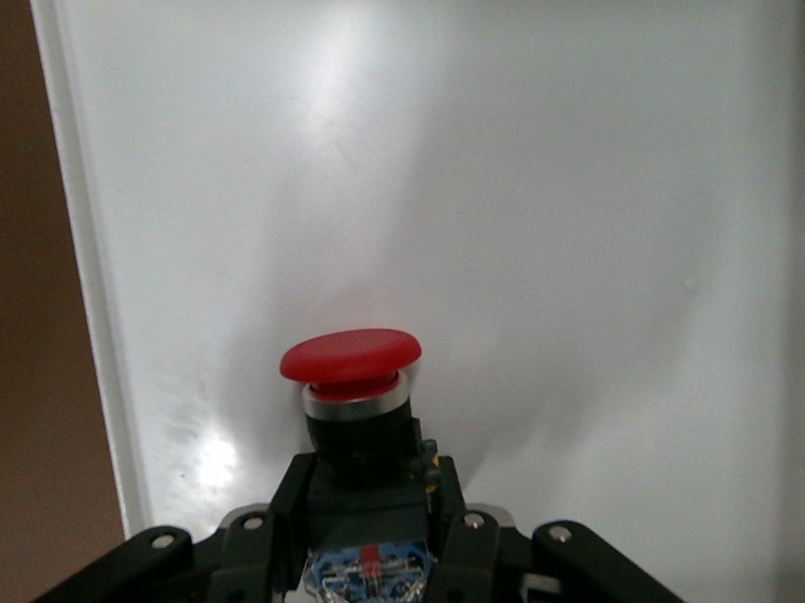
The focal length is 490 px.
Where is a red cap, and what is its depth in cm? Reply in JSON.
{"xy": [347, 364], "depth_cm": 12.4}
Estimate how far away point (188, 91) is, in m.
0.142
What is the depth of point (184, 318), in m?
0.151
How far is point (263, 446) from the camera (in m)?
0.160
